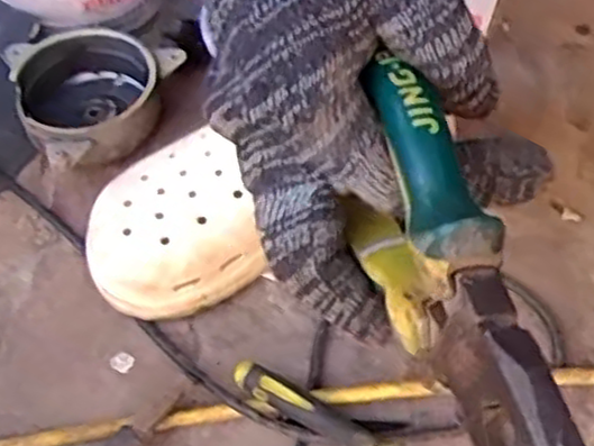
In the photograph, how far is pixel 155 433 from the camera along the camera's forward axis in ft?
1.474

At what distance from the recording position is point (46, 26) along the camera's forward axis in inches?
23.38

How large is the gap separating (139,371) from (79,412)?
0.041 meters

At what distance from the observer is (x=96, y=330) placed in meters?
0.498

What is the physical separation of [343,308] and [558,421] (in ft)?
0.302

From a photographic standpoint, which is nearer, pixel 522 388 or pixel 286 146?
pixel 522 388

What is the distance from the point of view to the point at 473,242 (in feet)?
0.695

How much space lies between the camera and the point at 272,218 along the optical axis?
265 mm

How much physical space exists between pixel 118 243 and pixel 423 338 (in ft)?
0.927

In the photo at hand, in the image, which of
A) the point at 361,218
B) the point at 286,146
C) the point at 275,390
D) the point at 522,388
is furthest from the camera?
the point at 275,390

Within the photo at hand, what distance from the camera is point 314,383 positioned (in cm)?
47.0

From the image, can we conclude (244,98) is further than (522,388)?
Yes

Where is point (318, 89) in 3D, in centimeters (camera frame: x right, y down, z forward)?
(0.6, -3.9, 23.9)

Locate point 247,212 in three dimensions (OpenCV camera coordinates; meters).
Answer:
(-0.029, -0.006, 0.476)

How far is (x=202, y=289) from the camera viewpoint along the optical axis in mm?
489

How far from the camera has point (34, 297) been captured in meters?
0.511

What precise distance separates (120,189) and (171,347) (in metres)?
0.102

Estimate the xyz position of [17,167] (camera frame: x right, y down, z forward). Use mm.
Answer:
(-196, -39, 568)

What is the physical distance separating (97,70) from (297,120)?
39.3 cm

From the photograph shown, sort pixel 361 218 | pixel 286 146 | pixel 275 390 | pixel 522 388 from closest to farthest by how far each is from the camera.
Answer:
pixel 522 388
pixel 286 146
pixel 361 218
pixel 275 390

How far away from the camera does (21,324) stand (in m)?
0.502

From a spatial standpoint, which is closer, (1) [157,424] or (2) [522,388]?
(2) [522,388]

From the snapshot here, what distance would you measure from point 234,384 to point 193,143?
0.501 feet
